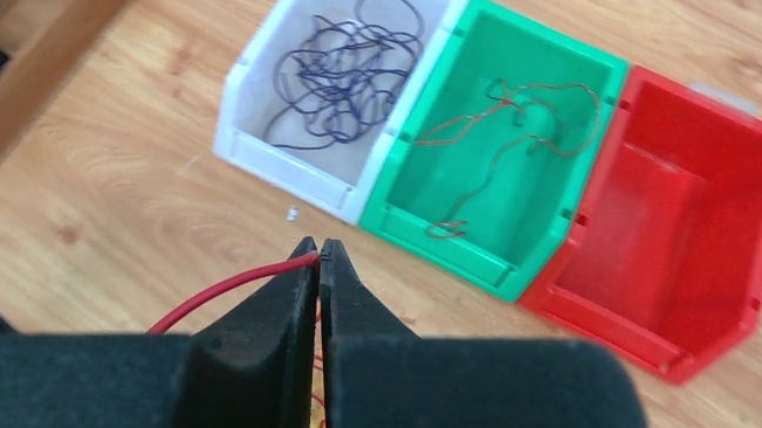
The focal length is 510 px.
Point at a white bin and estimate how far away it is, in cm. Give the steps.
Location: (328, 177)
Endpoints: (258, 32), (410, 109)
Size in pixels = √((410 − 258)² + (109 − 32)²) = 170 px
Actual size ≈ 11.9 cm
Distance = focal length × actual size / size in pixels = 510 × 11.9 / 170 = 35.7 cm
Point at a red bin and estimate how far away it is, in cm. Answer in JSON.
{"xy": [652, 280], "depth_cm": 37.9}
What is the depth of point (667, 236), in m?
0.39
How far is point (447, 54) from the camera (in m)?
0.34
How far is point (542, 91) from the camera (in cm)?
39.9
